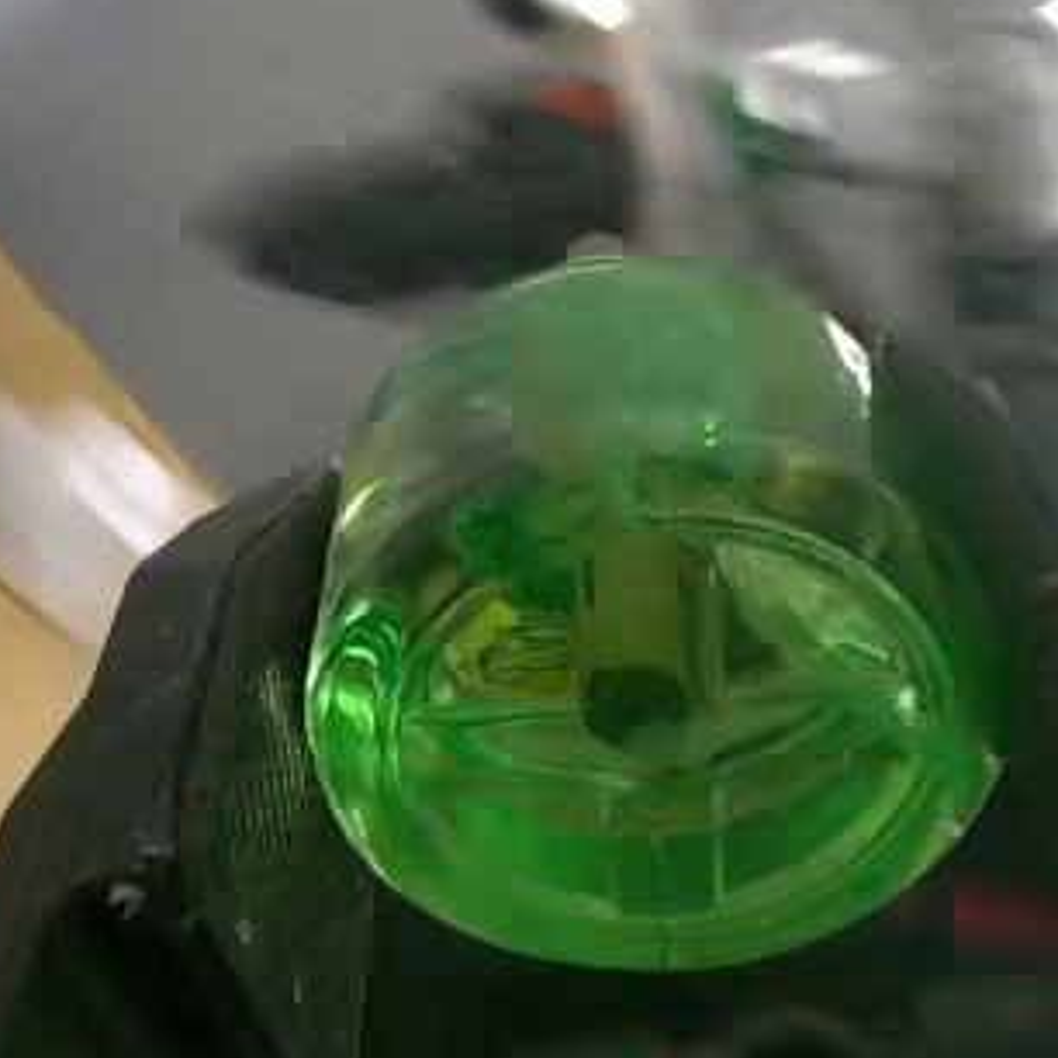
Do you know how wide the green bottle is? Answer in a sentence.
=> The width of the green bottle is 4.0 cm.
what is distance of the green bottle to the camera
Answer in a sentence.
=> Seen from the camera, the green bottle lies at a depth of 9.0 cm.
